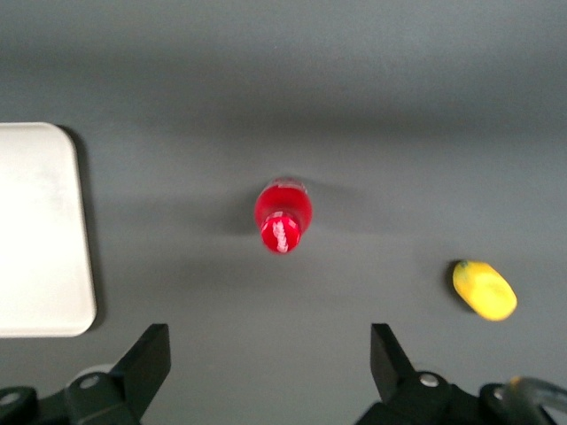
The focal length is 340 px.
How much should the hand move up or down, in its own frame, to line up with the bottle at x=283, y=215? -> Up 4.2 centimetres.
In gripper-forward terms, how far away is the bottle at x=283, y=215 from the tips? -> 7.8 centimetres.
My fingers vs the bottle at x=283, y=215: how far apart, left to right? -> Right 0.7 centimetres.
